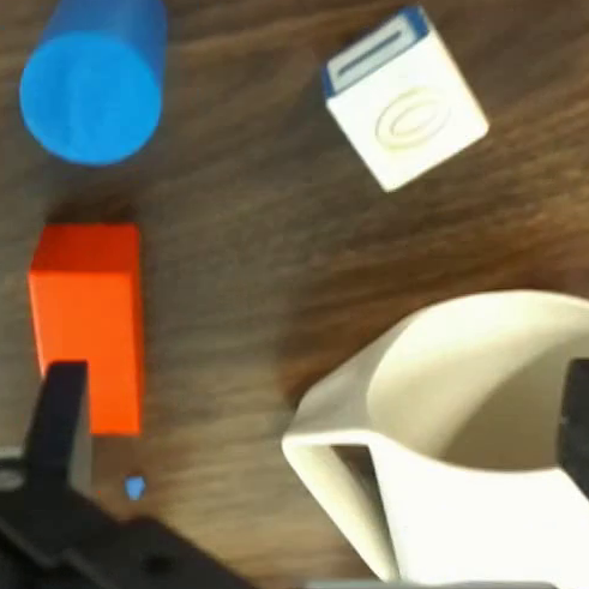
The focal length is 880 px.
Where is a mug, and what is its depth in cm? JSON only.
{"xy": [480, 355], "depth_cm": 26.4}
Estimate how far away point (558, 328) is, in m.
0.257
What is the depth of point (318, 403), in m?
0.284
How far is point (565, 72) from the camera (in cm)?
23.6
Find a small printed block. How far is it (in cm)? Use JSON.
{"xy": [401, 100], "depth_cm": 21.2}
